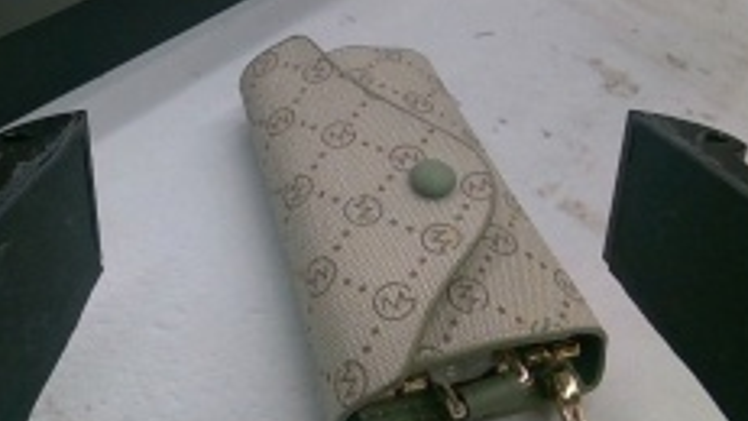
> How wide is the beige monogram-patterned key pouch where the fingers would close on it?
0.054 m
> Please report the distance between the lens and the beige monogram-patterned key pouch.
0.137 m
